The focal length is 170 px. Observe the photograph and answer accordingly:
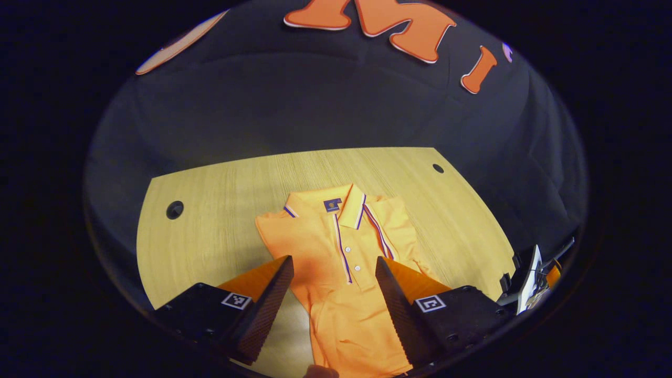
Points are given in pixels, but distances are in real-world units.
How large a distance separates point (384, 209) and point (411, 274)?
26.7 centimetres

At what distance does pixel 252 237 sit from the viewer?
28.9cm

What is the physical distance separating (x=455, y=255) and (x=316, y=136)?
525mm

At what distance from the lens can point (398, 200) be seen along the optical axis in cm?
38.8

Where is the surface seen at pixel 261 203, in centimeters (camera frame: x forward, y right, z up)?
(34.7, -16.1, -2.7)

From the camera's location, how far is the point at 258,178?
39.6cm

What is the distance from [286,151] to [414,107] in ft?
1.36

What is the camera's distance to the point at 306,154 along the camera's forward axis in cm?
48.5

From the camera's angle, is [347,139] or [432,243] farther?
[347,139]

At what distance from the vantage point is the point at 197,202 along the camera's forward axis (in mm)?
309

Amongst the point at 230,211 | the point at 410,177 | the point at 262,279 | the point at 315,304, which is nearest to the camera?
the point at 262,279

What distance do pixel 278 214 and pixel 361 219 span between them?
17.4 centimetres

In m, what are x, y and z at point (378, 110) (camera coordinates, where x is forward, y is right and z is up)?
(0.406, 0.122, 0.263)

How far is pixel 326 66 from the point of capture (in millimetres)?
255

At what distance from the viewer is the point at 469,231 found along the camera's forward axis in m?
0.37

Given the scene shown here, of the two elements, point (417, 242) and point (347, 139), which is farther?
point (347, 139)

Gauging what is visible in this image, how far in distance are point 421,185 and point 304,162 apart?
0.36 meters

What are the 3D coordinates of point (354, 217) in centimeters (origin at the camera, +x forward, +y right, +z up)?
(34.5, 4.2, -5.6)

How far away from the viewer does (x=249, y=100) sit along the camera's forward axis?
0.913 ft

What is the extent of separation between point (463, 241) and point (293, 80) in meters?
0.61

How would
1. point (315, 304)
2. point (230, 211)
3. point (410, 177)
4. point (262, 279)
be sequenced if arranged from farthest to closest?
point (410, 177) > point (230, 211) > point (315, 304) > point (262, 279)

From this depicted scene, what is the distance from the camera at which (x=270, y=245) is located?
28.0 cm

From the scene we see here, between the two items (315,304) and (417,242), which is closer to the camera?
(315,304)
